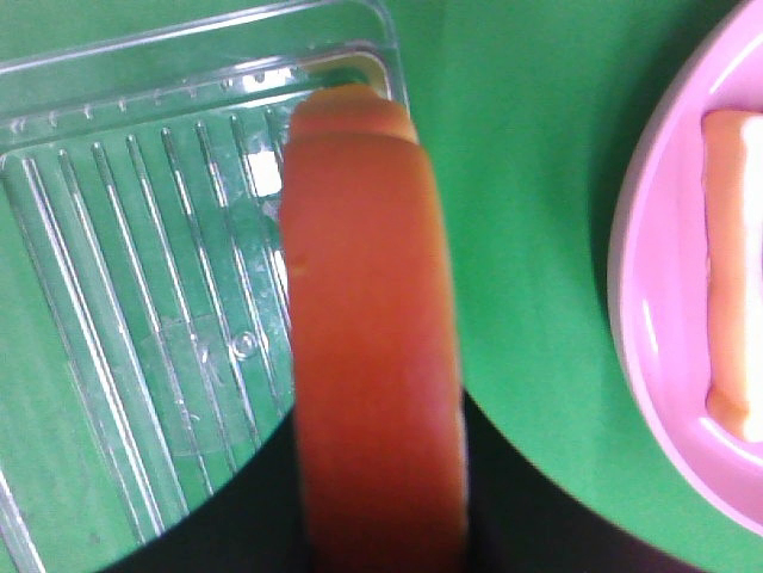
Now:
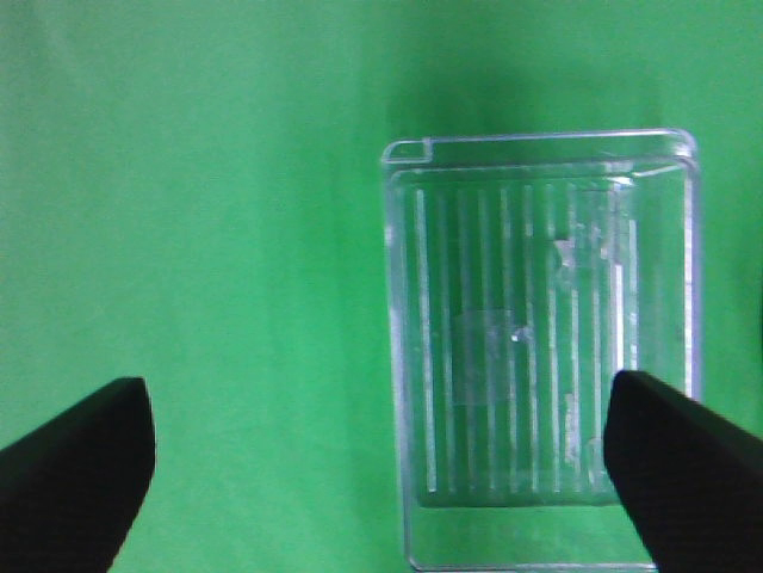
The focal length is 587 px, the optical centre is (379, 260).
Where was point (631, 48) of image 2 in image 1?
out of view
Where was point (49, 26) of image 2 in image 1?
out of view
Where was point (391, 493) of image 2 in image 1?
out of view
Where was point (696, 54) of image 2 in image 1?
out of view
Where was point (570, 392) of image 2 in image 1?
hidden
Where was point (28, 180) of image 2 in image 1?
out of view
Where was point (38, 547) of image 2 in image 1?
on the gripper
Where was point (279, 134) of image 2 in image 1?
out of view
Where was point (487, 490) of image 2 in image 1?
hidden
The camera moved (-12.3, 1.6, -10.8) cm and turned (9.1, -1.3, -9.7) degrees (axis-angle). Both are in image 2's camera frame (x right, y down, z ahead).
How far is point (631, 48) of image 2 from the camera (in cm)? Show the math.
In image 1: out of view, so can't triangulate
Depth by eye ≈ 29.4 cm
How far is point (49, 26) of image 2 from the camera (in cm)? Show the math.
In image 1: out of view, so can't triangulate
Depth by eye ≈ 29.2 cm
